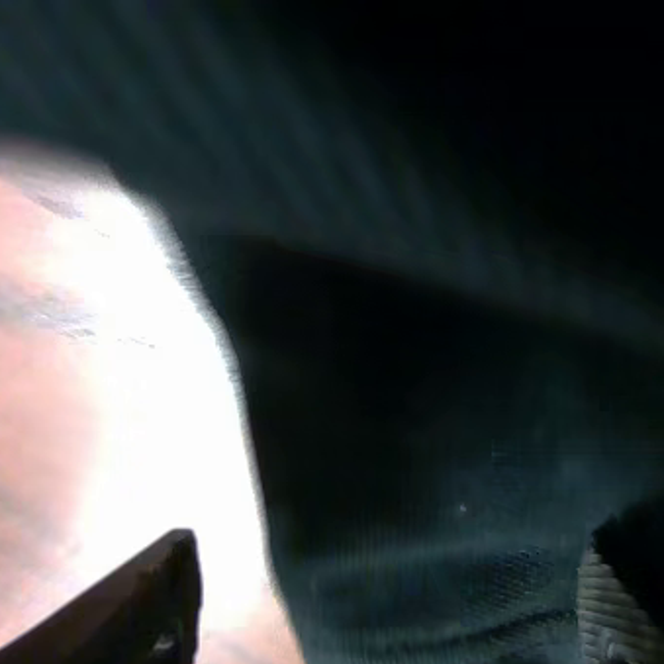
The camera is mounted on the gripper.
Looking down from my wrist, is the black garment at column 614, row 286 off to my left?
No.
